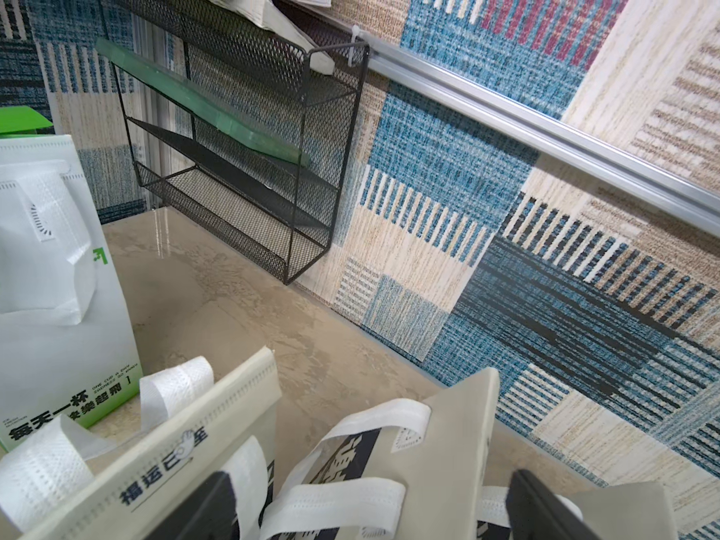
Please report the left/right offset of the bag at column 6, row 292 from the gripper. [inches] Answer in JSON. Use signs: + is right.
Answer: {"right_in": -11}
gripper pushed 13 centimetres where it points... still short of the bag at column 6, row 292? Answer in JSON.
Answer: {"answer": true}
